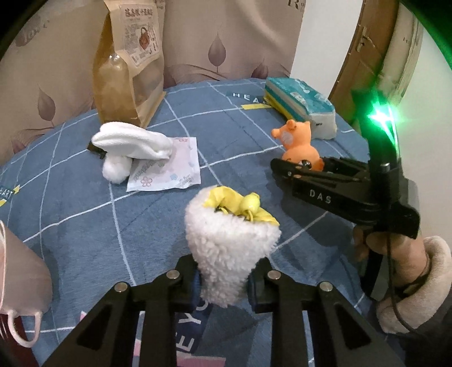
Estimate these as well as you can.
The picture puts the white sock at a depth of 0.14 m.
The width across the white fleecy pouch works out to 0.05 m.
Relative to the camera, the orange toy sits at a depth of 0.19 m.
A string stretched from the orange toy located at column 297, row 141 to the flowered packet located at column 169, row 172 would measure 0.15 m.
